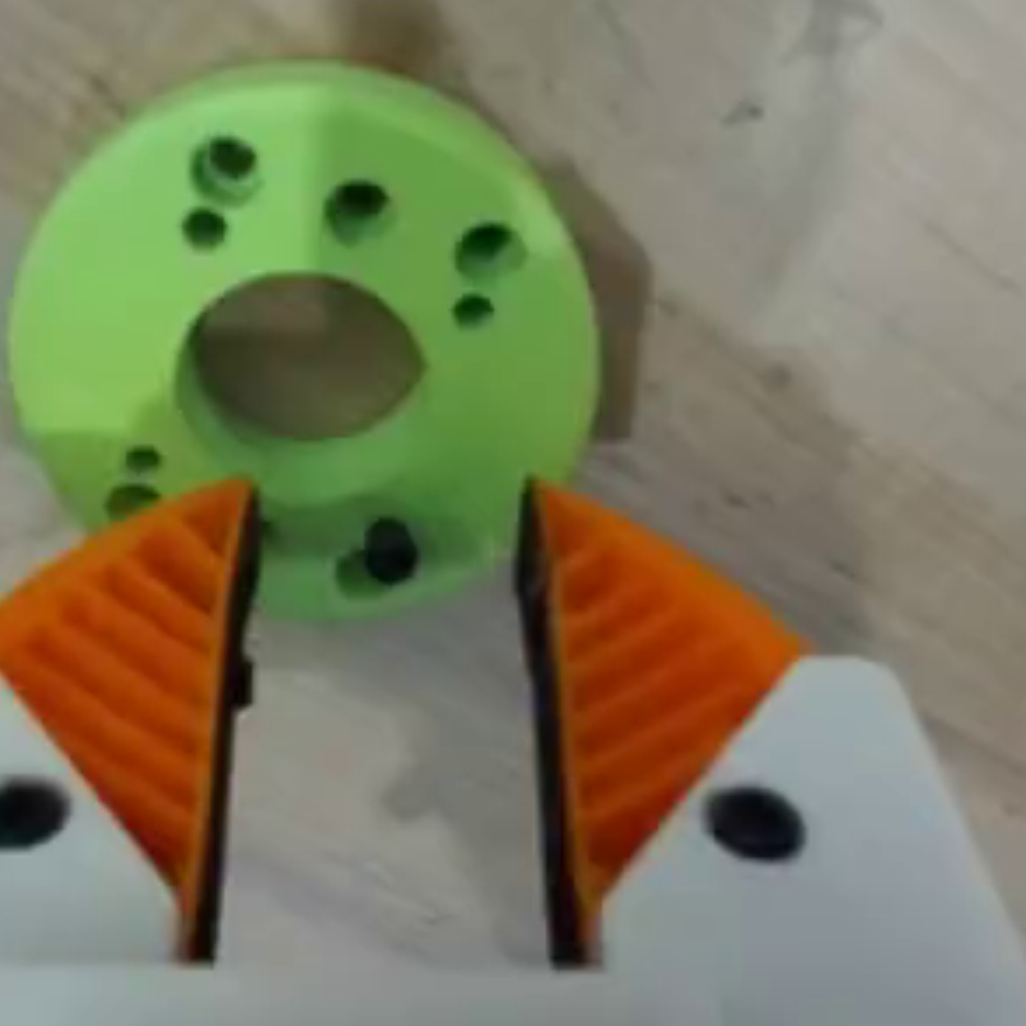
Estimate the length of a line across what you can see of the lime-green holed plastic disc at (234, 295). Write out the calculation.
Real span ≈ 8.9 cm
Opposite edges: (49, 206), (573, 458)
Span in pixels = √((573 − 49)² + (458 − 206)²) = 581 px
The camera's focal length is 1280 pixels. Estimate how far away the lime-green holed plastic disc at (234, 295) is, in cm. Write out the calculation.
Distance = focal length × real span ÷ span in pixels = 1280 × 8.9 ÷ 581 = 19.6 cm
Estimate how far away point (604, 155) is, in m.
0.192
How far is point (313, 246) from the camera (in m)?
0.194
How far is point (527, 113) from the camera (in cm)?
18.9
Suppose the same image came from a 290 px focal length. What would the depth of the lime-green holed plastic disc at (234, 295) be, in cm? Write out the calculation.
Distance = focal length × real span ÷ span in pixels = 290 × 8.9 ÷ 581 = 4.4 cm
